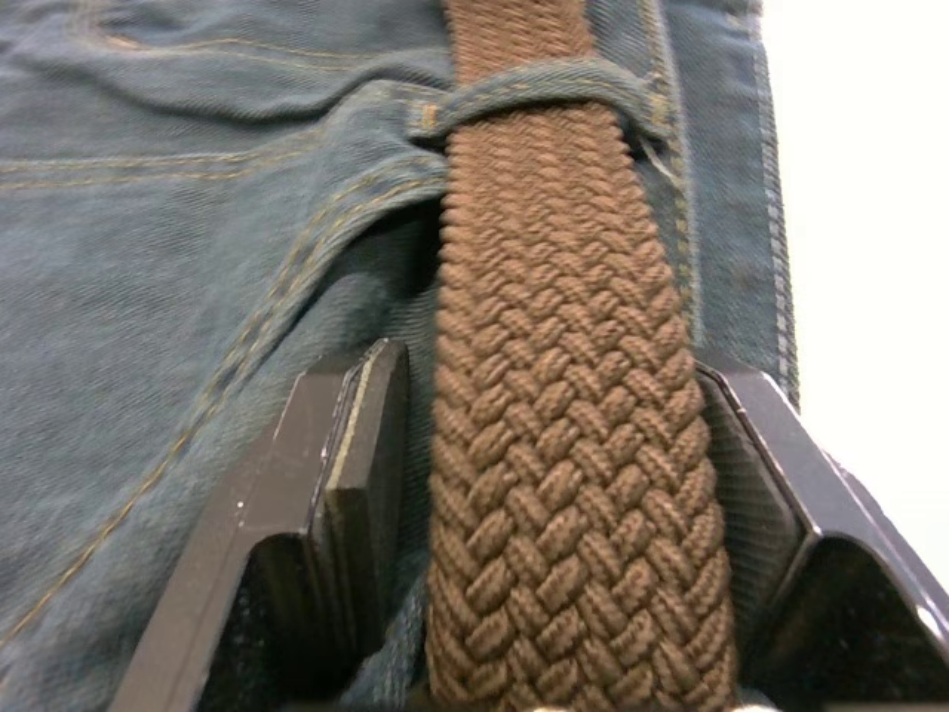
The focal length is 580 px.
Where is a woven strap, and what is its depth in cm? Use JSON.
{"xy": [571, 490], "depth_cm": 6.0}
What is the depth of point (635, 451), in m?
0.062
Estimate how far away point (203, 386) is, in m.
0.091
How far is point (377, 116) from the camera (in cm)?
10.8
